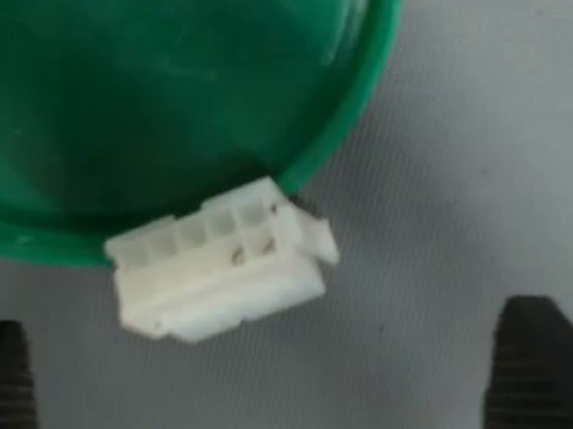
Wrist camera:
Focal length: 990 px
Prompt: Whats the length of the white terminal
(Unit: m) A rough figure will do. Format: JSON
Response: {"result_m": 0.03}

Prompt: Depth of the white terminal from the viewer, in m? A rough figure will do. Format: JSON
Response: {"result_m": 0.13}

